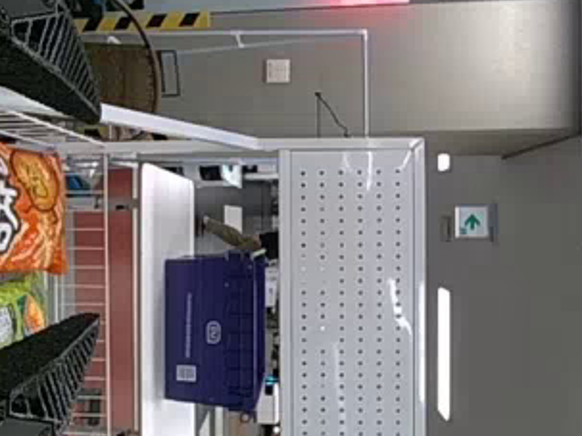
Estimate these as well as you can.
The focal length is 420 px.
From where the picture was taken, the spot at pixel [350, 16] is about 2.23 meters away.
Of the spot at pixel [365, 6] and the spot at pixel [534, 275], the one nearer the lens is the spot at pixel [365, 6].
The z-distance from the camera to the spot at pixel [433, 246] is 4.57 meters.
